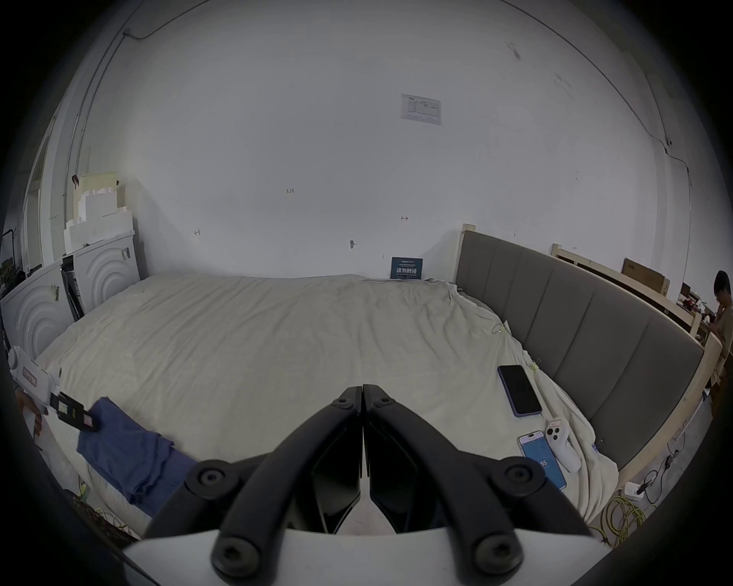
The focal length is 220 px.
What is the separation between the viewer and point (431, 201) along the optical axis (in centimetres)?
107.2

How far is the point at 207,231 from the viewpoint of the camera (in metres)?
1.054

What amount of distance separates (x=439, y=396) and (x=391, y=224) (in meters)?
0.911

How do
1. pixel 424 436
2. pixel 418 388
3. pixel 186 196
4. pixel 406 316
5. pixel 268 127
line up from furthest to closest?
pixel 186 196 → pixel 268 127 → pixel 406 316 → pixel 418 388 → pixel 424 436

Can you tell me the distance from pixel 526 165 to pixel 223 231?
191.1 centimetres

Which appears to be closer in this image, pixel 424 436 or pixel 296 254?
pixel 424 436

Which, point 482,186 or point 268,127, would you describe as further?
point 482,186

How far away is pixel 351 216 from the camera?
3.582 ft

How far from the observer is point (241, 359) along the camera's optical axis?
0.491 meters

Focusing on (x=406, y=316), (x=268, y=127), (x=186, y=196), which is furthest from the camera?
(x=186, y=196)

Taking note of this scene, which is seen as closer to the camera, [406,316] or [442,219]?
[406,316]

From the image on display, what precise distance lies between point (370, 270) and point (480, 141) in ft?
3.320

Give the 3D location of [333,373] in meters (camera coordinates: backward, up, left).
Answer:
(-0.489, -0.190, 0.078)

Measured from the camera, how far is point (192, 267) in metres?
1.129

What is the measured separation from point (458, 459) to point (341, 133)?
4.057ft

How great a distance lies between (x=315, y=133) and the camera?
0.903 meters

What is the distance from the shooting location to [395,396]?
1.418 ft

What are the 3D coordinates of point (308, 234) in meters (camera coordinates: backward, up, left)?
(-1.111, 0.321, 0.313)

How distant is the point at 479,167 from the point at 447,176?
0.223 m

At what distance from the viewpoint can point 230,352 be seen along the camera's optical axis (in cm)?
50.9

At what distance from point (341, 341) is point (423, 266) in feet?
2.552

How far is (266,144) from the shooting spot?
0.901 metres

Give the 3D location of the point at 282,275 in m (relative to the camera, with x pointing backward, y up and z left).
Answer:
(-1.185, 0.104, 0.486)
